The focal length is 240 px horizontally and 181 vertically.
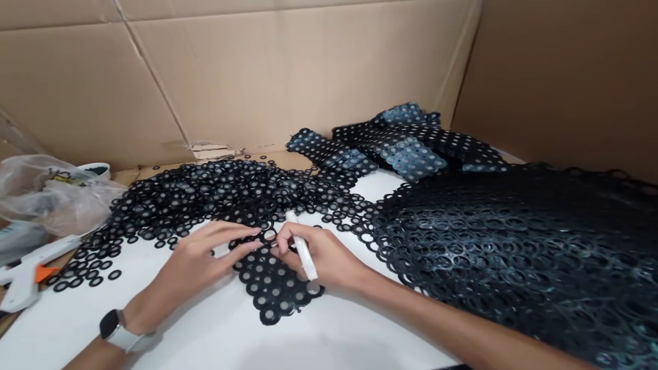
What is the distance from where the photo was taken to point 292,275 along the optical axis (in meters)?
0.367

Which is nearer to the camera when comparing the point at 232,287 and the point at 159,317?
the point at 159,317

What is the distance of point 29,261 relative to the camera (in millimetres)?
338

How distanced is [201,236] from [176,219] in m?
0.202

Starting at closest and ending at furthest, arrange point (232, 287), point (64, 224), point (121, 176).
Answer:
point (232, 287), point (64, 224), point (121, 176)

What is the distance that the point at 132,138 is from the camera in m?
0.528

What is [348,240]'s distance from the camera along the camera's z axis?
0.454 m

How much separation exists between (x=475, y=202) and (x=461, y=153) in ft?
0.513

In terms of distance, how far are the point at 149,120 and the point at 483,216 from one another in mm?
740

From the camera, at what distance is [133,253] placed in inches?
15.51

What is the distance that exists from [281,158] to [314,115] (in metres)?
0.184

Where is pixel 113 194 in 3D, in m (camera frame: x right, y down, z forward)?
(-0.490, 0.032, 0.467)

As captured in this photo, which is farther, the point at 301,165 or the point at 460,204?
the point at 301,165

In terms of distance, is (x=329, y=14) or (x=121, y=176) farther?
(x=121, y=176)

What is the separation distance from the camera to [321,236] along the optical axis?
33.4cm

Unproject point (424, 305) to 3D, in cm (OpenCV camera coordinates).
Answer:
(9.7, 16.9, 31.2)

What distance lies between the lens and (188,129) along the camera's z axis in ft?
1.792

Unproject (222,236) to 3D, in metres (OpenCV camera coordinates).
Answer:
(-0.149, 0.094, 0.323)

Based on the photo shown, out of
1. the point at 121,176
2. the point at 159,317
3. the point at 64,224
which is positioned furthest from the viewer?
the point at 121,176

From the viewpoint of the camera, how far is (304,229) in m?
0.339

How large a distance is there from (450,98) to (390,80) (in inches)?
8.27

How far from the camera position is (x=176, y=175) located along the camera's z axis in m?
0.496

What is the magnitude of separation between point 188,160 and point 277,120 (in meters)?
0.301
